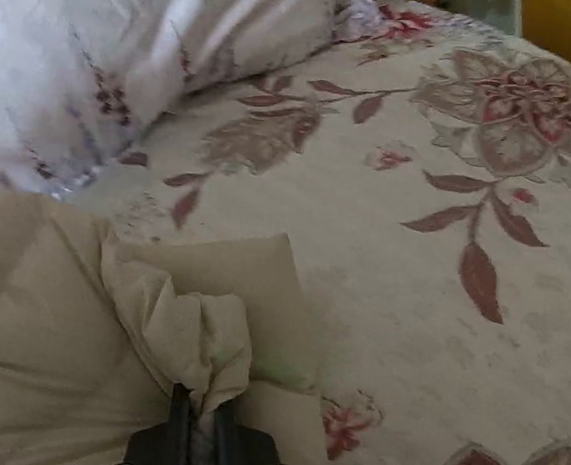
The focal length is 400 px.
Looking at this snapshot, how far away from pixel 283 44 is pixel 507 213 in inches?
7.75

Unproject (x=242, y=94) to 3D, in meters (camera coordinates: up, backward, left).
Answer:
(0.103, -0.282, 0.028)

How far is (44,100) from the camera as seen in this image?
7.64 inches

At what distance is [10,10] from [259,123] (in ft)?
0.558

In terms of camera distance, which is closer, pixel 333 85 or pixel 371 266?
pixel 371 266

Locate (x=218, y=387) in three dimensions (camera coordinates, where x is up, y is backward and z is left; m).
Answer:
(-0.045, -0.110, 0.019)

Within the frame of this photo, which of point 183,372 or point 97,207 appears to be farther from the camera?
point 97,207

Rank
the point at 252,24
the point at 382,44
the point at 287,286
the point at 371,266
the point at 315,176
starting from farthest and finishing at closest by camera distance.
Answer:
1. the point at 382,44
2. the point at 252,24
3. the point at 315,176
4. the point at 371,266
5. the point at 287,286

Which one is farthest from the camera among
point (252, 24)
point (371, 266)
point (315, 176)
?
point (252, 24)

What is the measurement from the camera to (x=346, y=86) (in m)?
0.264

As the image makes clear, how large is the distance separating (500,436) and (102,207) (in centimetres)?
24.2

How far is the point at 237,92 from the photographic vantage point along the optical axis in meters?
0.284

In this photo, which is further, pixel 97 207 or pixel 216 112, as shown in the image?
pixel 216 112

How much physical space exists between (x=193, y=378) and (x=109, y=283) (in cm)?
4.0

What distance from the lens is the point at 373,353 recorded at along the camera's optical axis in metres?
0.137

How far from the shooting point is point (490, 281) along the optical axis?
147mm

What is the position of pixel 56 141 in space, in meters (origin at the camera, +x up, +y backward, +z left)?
(0.063, -0.213, 0.137)

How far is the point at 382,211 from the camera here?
183mm

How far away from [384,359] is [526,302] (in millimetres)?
65

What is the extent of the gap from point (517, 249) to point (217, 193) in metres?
0.154

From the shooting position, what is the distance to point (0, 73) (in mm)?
171

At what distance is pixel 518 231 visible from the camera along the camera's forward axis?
0.161 meters

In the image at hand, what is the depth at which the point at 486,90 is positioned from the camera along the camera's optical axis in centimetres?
23.8
